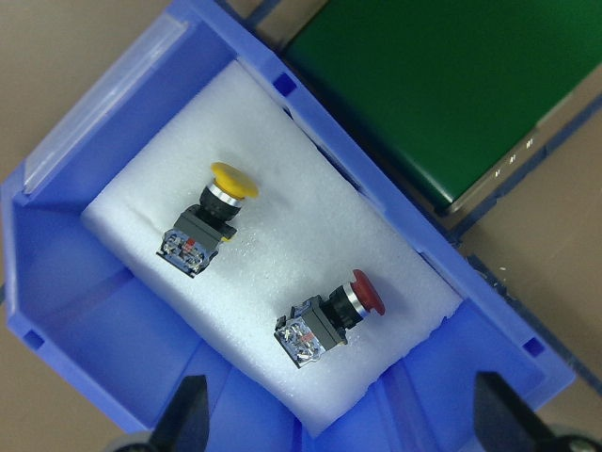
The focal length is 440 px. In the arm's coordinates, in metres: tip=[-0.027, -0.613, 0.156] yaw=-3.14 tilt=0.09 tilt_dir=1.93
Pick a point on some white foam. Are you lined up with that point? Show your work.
White foam: pixel (308, 231)
Spot straight below the gripper: (314, 268)
Offset right in the image: about -0.004 m
Offset up in the image: about 0.027 m
Image right, in the arm's axes = (cos(yaw), sin(yaw)) = (cos(-3.14), sin(-3.14)) = (-1.000, -0.002)
Image up, in the arm's axes = (-sin(yaw), cos(yaw)) = (0.002, -1.000)
Move = offset right * image right + offset up * image up = -0.004 * (-1.000, -0.002) + 0.027 * (0.002, -1.000) = (0.004, -0.027) m
Goal = tip + move = (-0.027, -0.613) + (0.004, -0.027) = (-0.023, -0.640) m
Length of the move = sqrt(0.004^2 + (-0.027)^2) = 0.027 m
Lined up (within 0.02 m)? 0.027 >= 0.02, so no
